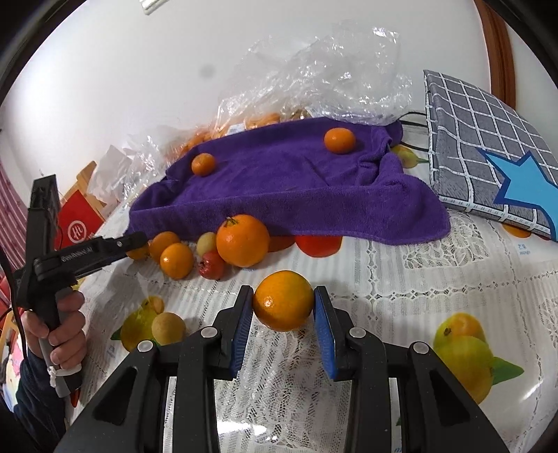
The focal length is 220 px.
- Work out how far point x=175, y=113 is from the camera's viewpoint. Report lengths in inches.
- approximately 19.6 in
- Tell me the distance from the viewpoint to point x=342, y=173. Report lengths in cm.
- approximately 21.7 cm
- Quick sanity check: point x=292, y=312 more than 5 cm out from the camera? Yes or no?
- yes
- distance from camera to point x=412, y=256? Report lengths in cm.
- approximately 13.6 cm
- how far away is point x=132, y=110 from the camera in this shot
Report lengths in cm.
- approximately 49.4 cm
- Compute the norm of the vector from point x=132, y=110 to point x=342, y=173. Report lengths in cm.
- approximately 72.9 cm
